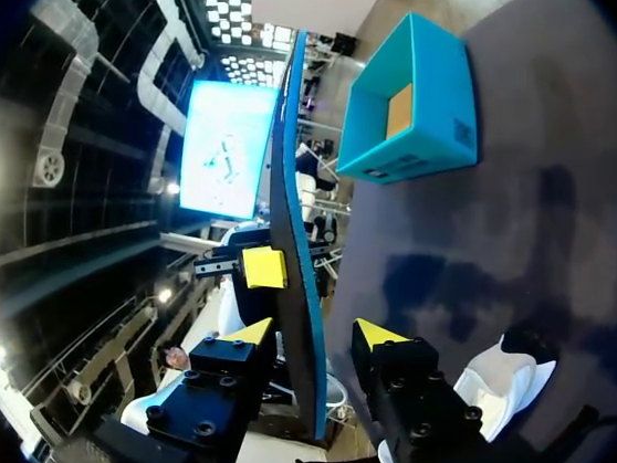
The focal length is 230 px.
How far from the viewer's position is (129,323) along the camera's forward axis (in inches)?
169.58

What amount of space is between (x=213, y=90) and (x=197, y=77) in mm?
5661

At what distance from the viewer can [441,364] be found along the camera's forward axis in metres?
0.291

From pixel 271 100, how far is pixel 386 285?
139.8 centimetres

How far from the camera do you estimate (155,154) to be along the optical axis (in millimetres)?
4700

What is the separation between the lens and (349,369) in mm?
609

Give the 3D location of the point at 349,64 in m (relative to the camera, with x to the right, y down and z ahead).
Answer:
(0.851, -3.559, 3.972)

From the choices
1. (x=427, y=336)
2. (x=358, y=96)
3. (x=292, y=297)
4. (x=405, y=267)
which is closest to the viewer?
(x=292, y=297)

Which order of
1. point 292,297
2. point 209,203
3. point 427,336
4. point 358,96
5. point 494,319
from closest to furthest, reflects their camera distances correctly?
point 292,297, point 494,319, point 427,336, point 358,96, point 209,203

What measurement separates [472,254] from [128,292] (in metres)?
6.474

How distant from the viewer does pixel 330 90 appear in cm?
498.1

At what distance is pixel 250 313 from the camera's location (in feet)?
0.748

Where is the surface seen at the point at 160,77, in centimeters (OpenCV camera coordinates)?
(-363.3, -376.1, 389.9)

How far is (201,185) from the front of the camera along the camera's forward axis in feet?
5.390

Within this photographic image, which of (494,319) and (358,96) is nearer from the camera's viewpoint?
(494,319)

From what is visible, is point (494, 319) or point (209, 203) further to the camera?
point (209, 203)

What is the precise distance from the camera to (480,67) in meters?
0.259

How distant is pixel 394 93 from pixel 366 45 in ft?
13.491

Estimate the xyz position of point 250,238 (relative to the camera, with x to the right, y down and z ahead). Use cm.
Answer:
(-6.4, 0.7, 25.0)

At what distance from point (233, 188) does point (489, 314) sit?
5.650 feet

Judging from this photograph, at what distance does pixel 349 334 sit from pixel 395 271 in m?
0.295

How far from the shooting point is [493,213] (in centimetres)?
25.8

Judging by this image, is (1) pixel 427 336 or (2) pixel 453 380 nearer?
(2) pixel 453 380
